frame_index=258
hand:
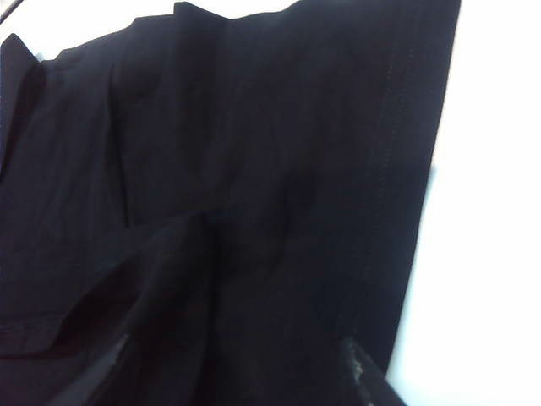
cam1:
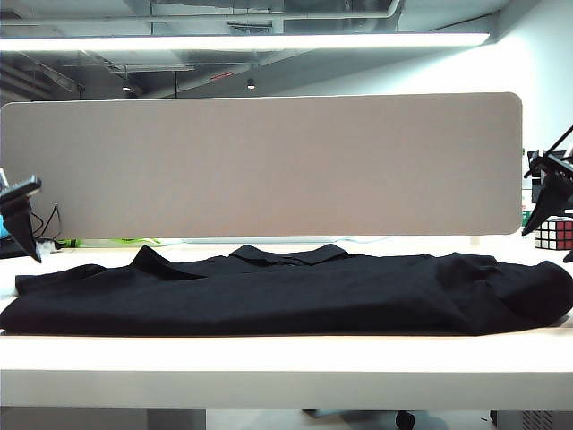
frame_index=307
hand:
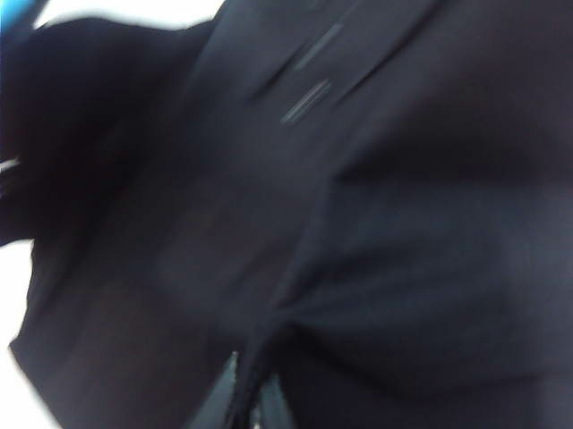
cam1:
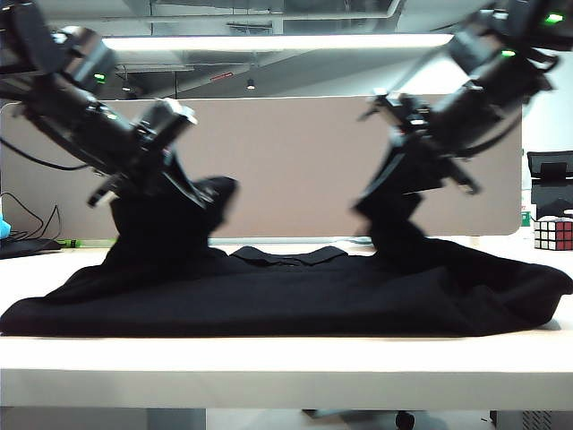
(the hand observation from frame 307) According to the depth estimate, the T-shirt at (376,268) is 21 centimetres from the camera.
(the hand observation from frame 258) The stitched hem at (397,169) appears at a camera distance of 14 centimetres.
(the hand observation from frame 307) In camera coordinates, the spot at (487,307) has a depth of 18 centimetres.
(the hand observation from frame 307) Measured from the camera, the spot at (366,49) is 26 centimetres away.
